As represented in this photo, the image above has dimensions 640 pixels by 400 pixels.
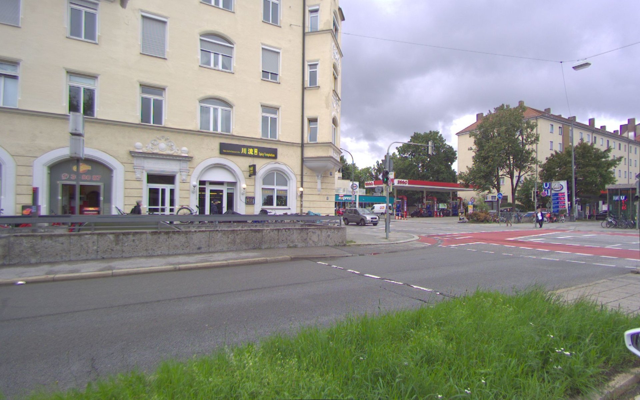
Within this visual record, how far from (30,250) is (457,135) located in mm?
70977

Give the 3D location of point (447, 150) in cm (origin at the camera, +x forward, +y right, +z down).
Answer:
(7341, 2797, -1122)

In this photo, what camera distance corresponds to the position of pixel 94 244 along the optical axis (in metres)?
8.83

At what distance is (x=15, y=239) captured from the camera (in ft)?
26.4

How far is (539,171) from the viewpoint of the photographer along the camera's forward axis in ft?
159

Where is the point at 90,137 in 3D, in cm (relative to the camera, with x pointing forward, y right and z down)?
(1563, -1103, -296)

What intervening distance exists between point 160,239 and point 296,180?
478 inches

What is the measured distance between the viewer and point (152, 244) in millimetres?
9523

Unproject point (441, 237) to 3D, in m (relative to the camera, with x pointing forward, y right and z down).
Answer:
(16.12, 5.85, 1.66)

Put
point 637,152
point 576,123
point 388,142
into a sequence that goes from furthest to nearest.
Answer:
point 637,152 → point 576,123 → point 388,142

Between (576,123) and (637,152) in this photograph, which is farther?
(637,152)

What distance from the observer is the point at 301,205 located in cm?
2142

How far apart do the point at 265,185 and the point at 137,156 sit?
708cm

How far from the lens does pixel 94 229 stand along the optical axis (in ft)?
29.6

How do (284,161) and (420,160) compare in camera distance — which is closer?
(284,161)

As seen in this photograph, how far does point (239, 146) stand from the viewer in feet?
62.8

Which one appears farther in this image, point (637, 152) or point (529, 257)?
point (637, 152)

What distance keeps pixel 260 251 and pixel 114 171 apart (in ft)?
34.6

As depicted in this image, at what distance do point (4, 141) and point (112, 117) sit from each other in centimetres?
420

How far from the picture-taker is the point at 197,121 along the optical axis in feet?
60.1

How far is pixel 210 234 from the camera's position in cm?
1040

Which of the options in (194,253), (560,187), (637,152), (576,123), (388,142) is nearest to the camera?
(194,253)

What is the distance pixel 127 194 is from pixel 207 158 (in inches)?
170
